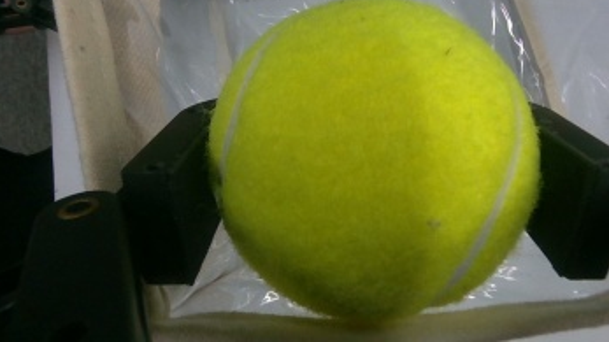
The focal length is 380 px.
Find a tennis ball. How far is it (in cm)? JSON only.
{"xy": [374, 151], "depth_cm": 6.8}
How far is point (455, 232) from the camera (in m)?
0.069
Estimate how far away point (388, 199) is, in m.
0.067
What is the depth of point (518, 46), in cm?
30.2
